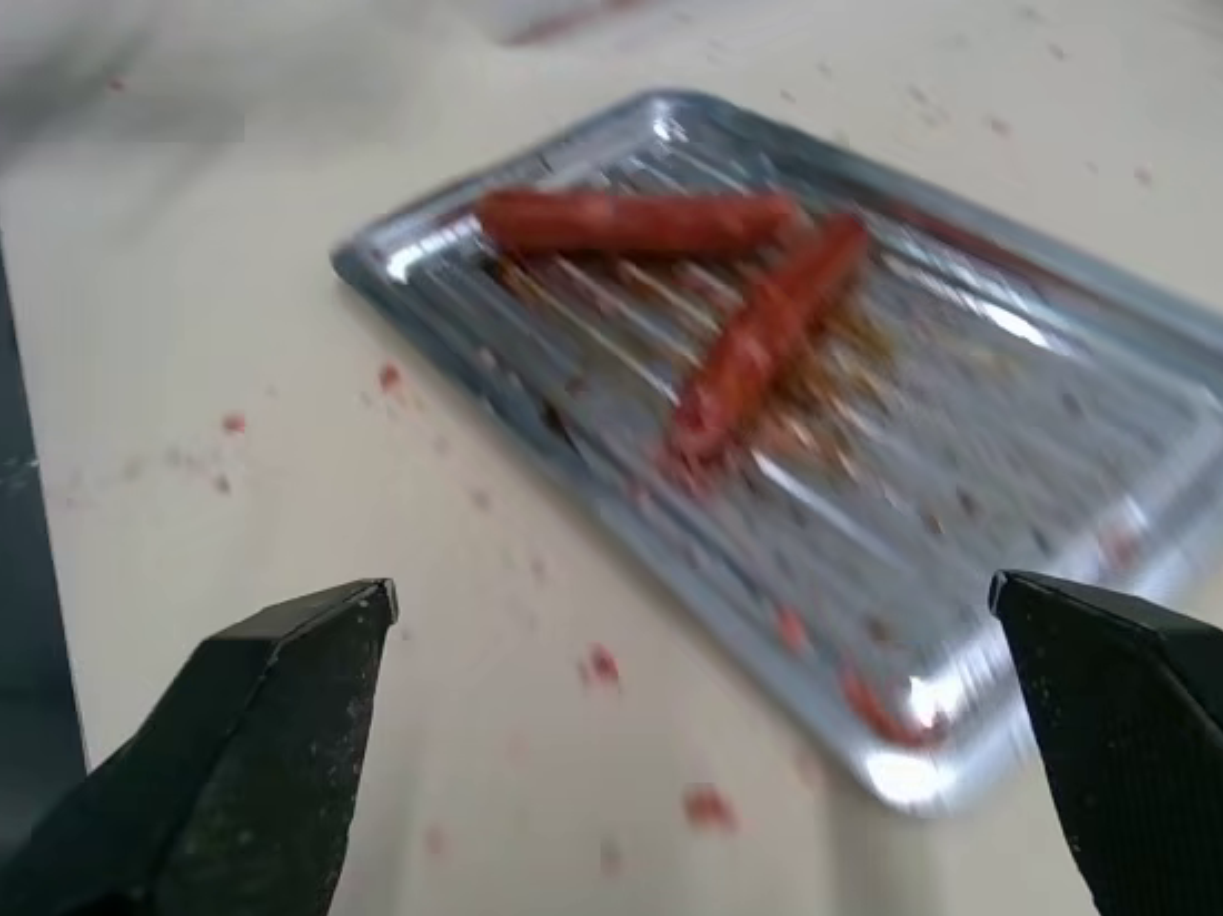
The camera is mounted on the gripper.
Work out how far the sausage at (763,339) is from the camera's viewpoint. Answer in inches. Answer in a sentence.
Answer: It's 8.2 inches away.
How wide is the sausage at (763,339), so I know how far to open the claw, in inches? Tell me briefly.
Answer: Probably around 0.7 inches.
